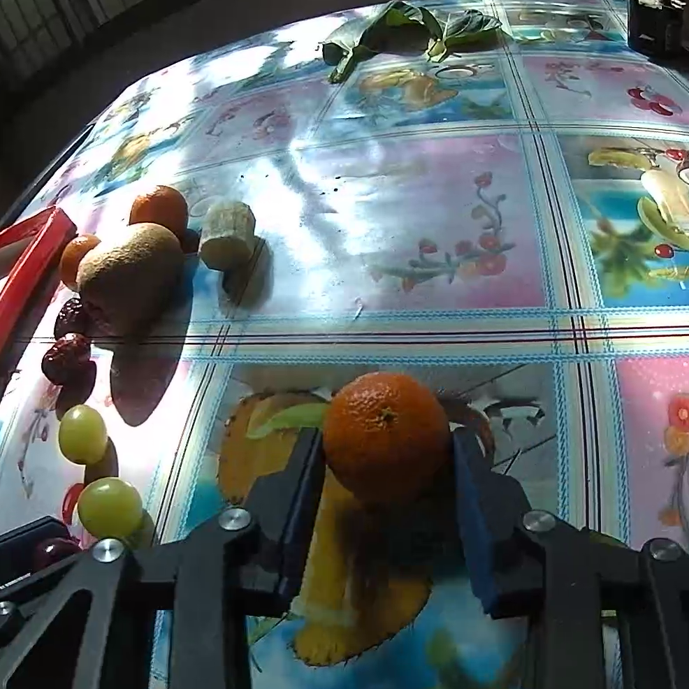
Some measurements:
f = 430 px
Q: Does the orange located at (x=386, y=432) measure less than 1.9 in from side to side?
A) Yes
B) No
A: A
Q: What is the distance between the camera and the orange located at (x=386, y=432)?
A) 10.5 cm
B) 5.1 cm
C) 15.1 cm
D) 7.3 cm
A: A
